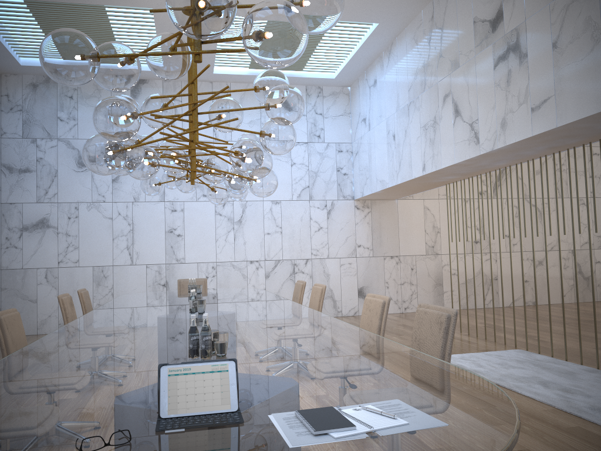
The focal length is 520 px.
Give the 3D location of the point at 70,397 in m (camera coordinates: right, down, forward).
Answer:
(-0.84, 0.63, 1.90)

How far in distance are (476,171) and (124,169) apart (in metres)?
5.58

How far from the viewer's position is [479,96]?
21.1ft

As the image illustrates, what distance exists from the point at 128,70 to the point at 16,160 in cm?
832

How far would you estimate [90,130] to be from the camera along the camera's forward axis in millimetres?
10267

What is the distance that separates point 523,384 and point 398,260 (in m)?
6.51

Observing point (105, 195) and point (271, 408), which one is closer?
point (271, 408)

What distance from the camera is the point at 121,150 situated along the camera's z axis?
3.50 m

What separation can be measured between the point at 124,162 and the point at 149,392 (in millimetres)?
2039

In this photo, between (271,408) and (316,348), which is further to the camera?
(316,348)

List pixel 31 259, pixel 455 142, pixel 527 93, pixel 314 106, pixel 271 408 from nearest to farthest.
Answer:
pixel 271 408 → pixel 527 93 → pixel 455 142 → pixel 31 259 → pixel 314 106

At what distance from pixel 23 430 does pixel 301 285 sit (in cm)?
522

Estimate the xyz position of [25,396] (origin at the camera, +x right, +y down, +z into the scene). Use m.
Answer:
(-1.03, 0.64, 1.95)

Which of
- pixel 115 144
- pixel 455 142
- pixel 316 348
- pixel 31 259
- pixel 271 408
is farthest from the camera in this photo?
pixel 31 259

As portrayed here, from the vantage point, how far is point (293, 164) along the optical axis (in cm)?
1109

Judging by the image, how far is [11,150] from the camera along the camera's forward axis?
9.93 metres

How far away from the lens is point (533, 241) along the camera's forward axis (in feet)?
21.7

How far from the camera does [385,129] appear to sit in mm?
9474

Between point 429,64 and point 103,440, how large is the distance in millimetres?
7421

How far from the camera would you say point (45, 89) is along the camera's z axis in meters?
10.1

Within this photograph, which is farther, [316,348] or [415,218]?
[415,218]

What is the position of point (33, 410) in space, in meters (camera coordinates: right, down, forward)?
(-0.90, 0.62, 1.75)

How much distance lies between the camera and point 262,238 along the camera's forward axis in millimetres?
10850
